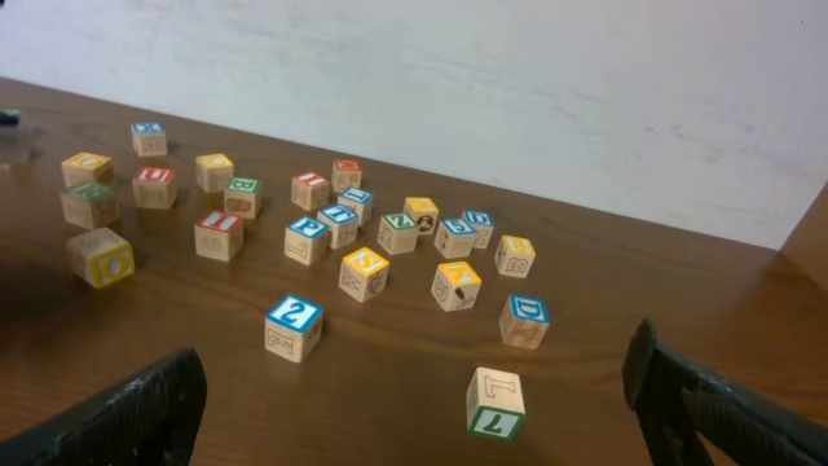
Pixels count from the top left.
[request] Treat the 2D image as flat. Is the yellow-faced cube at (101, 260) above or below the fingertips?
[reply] The yellow-faced cube at (101, 260) appears above the fingertips in the 2D image.
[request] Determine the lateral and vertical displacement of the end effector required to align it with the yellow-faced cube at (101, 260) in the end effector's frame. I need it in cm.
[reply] The gripper should go 22.4 centimetres to the left and 7.3 centimetres down.
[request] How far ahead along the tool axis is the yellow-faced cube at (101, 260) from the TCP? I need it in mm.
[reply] 191 millimetres.
